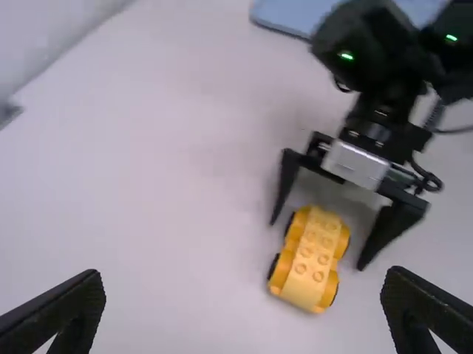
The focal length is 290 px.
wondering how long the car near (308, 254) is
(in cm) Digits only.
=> 10
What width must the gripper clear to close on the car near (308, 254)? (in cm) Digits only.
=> 5
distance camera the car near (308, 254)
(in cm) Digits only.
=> 25
